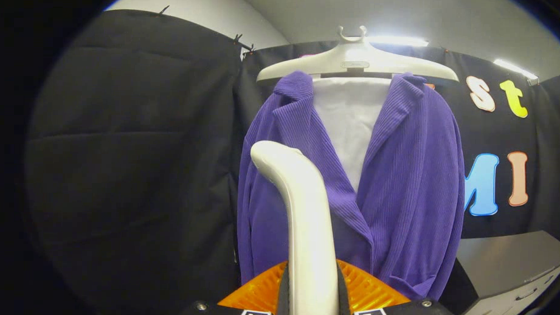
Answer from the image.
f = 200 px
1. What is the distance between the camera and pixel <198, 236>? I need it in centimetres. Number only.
70.1
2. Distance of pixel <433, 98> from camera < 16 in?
yes
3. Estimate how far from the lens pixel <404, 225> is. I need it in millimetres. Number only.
208
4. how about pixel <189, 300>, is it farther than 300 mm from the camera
yes
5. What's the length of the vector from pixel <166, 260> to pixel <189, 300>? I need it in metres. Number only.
0.238
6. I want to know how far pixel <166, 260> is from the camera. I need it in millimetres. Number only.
575
